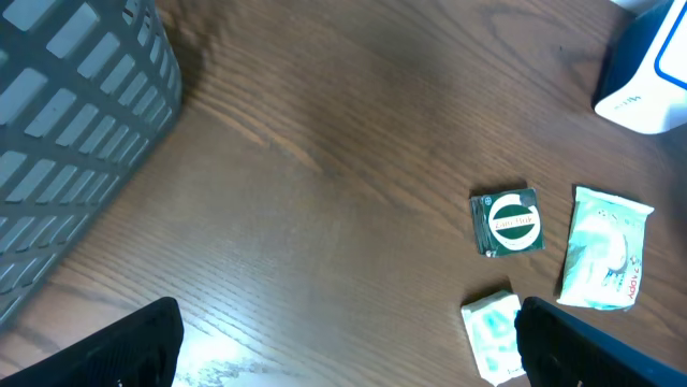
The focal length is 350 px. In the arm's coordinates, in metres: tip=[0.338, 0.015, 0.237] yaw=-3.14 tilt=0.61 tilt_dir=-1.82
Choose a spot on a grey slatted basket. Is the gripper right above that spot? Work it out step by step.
Grey slatted basket: at (91, 74)
Going straight down, the gripper lands at: (299, 263)
Error right in the picture ~ -0.115 m
Error up in the picture ~ 0.102 m
Picture right, in the arm's axes = (cos(yaw), sin(yaw)) = (cos(-3.14), sin(-3.14)) = (-1.000, -0.002)
Picture up, in the arm's axes = (-sin(yaw), cos(yaw)) = (0.002, -1.000)
Move = error right * picture right + error up * picture up = -0.115 * (-1.000, -0.002) + 0.102 * (0.002, -1.000) = (0.115, -0.102) m
Target = tip + move = (0.338, 0.015) + (0.115, -0.102) = (0.453, -0.087) m
Distance to move = sqrt(0.115**2 + (-0.102)**2) = 0.154 m
Lined up (within 0.02 m)? 0.154 >= 0.02, so no
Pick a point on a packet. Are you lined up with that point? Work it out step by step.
Packet: at (602, 273)
Going straight down, the gripper lands at: (299, 263)
Error right in the picture ~ 0.304 m
Error up in the picture ~ -0.007 m
Picture right, in the arm's axes = (cos(yaw), sin(yaw)) = (cos(-3.14), sin(-3.14)) = (-1.000, -0.002)
Picture up, in the arm's axes = (-sin(yaw), cos(yaw)) = (0.002, -1.000)
Move = error right * picture right + error up * picture up = 0.304 * (-1.000, -0.002) + (-0.007) * (0.002, -1.000) = (-0.304, 0.006) m
Target = tip + move = (0.338, 0.015) + (-0.304, 0.006) = (0.034, 0.021) m
Distance to move = sqrt((-0.304)**2 + 0.006**2) = 0.304 m
Lined up (within 0.02 m)? 0.304 >= 0.02, so no
